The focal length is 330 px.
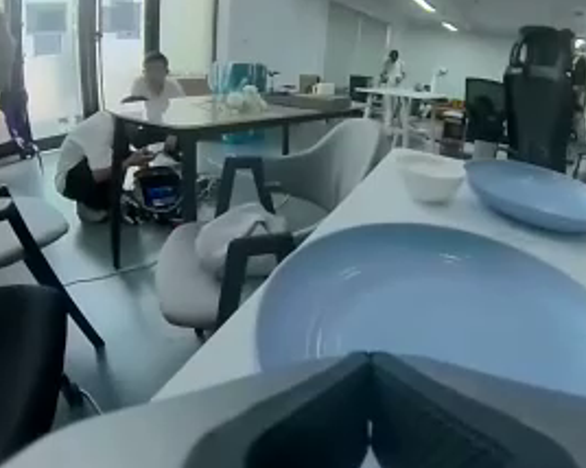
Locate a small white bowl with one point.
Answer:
[427, 176]

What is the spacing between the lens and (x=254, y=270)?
74.7 cm

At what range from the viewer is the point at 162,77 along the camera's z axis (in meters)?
2.27

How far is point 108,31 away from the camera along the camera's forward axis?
3.08 meters

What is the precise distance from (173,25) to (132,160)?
9.048 feet

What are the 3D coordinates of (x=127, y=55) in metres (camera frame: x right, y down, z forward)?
(-1.957, -1.948, 3.356)

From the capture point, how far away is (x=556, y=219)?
31.5cm

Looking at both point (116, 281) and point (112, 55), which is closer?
point (116, 281)

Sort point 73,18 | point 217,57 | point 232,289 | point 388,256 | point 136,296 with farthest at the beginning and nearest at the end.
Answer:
1. point 217,57
2. point 73,18
3. point 136,296
4. point 232,289
5. point 388,256

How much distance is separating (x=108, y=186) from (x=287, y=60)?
13.785 ft

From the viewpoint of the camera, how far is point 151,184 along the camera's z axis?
2155 mm

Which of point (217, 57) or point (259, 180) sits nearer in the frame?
point (259, 180)

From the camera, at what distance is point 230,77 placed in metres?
3.23

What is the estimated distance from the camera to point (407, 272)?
27.3cm

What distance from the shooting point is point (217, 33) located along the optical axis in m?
4.10

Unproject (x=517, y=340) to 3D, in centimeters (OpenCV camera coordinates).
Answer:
(16.3, 8.5, 20.7)

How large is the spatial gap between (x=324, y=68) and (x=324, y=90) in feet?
16.16

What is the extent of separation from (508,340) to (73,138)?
2.07 m
